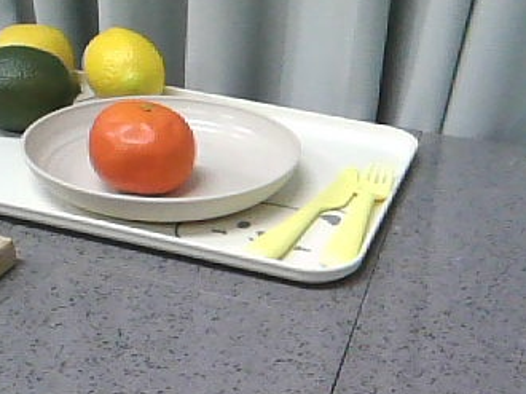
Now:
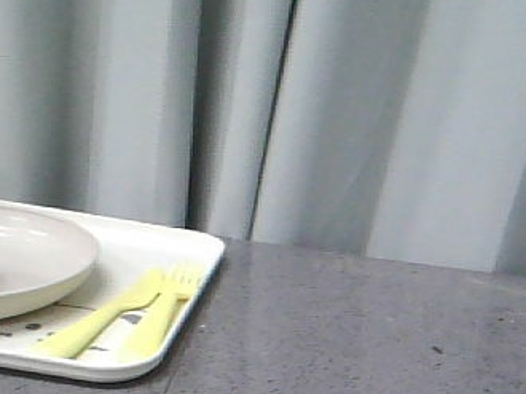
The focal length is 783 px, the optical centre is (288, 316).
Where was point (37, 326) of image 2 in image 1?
[247, 224]
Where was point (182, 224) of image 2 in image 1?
[373, 116]
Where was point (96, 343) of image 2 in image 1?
[300, 243]
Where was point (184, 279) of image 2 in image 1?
[378, 179]
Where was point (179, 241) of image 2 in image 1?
[373, 138]
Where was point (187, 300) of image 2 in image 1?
[383, 201]
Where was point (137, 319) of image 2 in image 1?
[337, 220]
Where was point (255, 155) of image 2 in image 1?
[454, 45]
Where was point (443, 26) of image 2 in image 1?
out of view
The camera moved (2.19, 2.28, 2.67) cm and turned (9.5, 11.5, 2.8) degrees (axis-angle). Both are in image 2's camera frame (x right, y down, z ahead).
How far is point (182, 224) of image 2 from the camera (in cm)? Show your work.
Same point in image 1: (373, 116)
Lens distortion: small
Corrected for the turn = (373, 116) rotated by (-9.5, -11.5, -2.8) degrees = (208, 250)
Parallax in x = 208 − 182 = 26 px
Pixels from centre = 208 − 288 = -80 px
Depth = (focal length × move right − pixels from centre × move ahead) ÷ parallax = (783 × 2.19 − (-80) × 2.67) ÷ 26 = (1714.77 − (-213.6)) ÷ 26 = 1928.37 ÷ 26 = 74.2 cm
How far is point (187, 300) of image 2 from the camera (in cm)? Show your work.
Same point in image 1: (383, 201)
Lens distortion: small
Corrected for the turn = (383, 201) rotated by (-9.5, -11.5, -2.8) degrees = (222, 332)
Parallax in x = 222 − 187 = 35 px
Pixels from centre = 222 − 288 = -66 px
Depth = (focal length × move right − pixels from centre × move ahead) ÷ parallax = (783 × 2.19 − (-66) × 2.67) ÷ 35 = (1714.77 − (-176.22)) ÷ 35 = 1890.99 ÷ 35 = 54.0 cm
